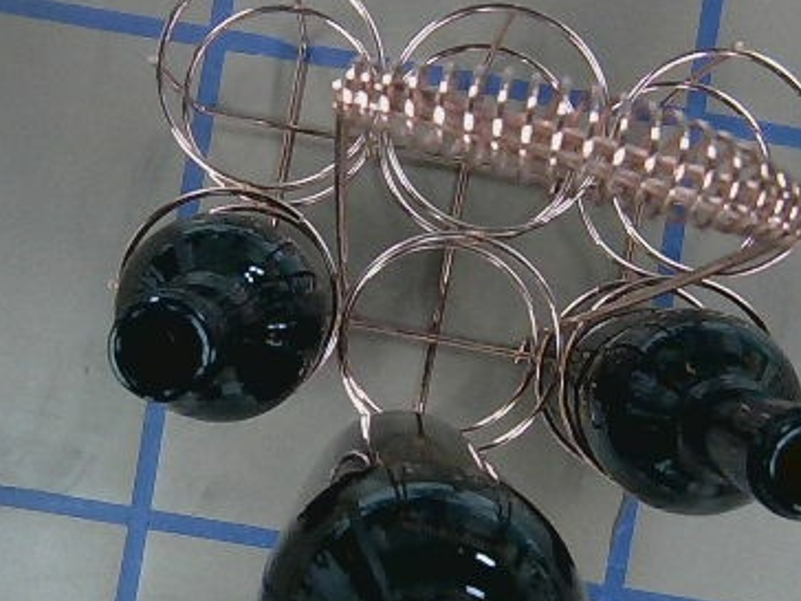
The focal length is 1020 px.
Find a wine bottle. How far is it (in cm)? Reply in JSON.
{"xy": [223, 307], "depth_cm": 27.3}
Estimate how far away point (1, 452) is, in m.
0.50
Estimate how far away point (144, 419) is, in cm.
50.0
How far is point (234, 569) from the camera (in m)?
0.50
